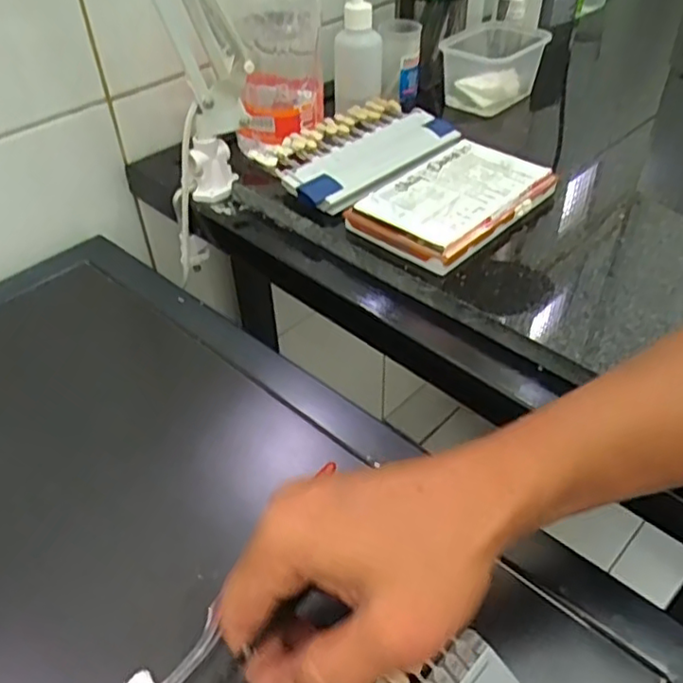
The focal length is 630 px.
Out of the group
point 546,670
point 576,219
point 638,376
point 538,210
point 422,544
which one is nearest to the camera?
point 422,544

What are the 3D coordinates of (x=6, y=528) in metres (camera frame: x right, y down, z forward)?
(-0.291, 0.162, 0.548)

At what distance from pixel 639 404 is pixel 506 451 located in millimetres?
66

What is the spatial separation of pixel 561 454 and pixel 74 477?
45.1cm

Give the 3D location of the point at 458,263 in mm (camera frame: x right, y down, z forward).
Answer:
(81, -54, 441)

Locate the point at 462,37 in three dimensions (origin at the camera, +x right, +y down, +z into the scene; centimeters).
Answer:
(13.1, -33.0, 68.6)

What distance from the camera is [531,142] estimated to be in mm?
1086

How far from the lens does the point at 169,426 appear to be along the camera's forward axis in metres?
0.568

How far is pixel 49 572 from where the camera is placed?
0.553 meters

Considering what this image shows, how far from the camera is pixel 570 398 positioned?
0.291 m

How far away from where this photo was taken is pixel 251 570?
25.8 centimetres

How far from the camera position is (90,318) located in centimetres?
55.5

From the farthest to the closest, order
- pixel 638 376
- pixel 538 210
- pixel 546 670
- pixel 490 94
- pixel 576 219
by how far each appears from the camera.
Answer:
pixel 576 219
pixel 490 94
pixel 546 670
pixel 538 210
pixel 638 376

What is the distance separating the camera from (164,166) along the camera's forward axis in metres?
0.600

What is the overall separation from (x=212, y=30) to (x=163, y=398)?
0.306m

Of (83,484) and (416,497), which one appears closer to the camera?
(416,497)

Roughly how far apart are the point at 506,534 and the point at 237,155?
19.29 inches

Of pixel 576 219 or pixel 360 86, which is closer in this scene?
pixel 360 86

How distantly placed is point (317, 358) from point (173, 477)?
1.125 feet

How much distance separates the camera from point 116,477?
570 millimetres

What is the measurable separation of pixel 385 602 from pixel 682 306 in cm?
29.7

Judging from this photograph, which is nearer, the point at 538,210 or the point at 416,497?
the point at 416,497

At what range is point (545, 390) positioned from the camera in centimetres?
40.3
